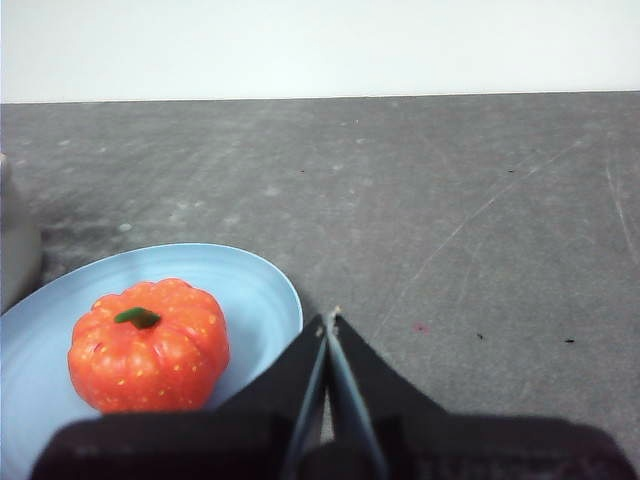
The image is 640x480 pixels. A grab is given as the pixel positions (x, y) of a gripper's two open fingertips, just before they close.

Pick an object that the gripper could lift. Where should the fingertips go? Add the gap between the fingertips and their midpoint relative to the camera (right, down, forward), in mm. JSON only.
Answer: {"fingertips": [[66, 394], [235, 320]], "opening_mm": 90, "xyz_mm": [-92, 63, 244]}

